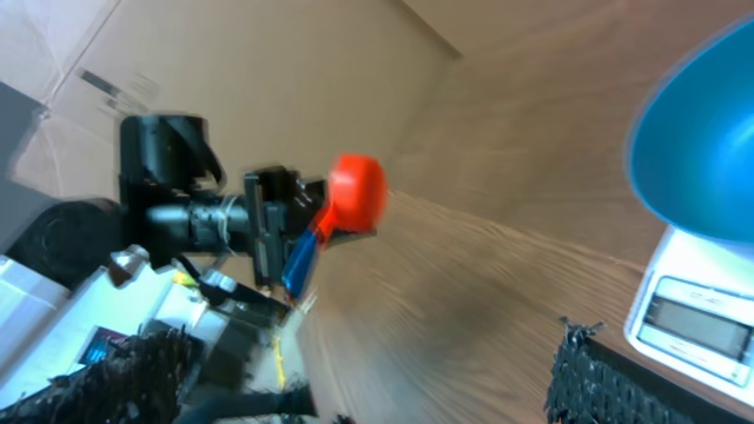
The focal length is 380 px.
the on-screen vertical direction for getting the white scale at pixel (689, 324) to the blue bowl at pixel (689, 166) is up
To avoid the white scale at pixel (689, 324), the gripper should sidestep left.
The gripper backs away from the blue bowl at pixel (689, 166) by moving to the left.
